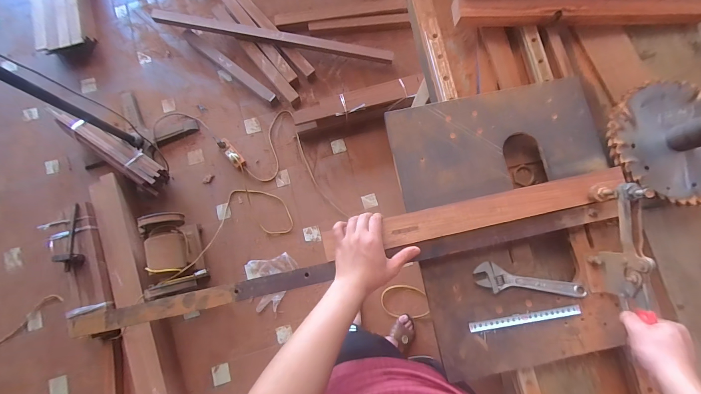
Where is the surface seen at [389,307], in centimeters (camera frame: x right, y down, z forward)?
(17.4, 50.1, 137.7)

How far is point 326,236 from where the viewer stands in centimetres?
53.0

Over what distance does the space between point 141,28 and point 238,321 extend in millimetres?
1584

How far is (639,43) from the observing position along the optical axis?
70.3cm

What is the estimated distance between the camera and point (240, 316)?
1.354 meters

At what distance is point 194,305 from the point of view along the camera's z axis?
515mm

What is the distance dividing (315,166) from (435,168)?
37.97 inches

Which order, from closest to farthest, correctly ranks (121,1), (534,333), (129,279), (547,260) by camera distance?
(534,333), (547,260), (129,279), (121,1)

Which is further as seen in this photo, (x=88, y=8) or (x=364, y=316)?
(x=88, y=8)

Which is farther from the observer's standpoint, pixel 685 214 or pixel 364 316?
pixel 364 316

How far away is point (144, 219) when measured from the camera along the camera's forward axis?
1.146 metres

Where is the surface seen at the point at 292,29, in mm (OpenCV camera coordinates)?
(-302, -870, 1582)

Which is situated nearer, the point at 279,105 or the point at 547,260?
the point at 547,260

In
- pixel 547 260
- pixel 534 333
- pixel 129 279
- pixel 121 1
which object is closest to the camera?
pixel 534 333

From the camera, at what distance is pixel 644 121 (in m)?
0.584

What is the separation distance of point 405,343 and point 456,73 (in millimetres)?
1100

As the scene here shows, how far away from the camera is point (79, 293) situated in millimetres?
1231

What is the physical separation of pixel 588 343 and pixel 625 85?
1.803 feet

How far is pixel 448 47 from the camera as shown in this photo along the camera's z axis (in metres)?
0.683

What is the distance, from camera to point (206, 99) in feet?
5.087

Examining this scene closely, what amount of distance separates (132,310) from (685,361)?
83.8cm

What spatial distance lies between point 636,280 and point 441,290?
11.34 inches

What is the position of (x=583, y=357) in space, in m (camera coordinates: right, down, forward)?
(0.444, 0.307, 0.582)
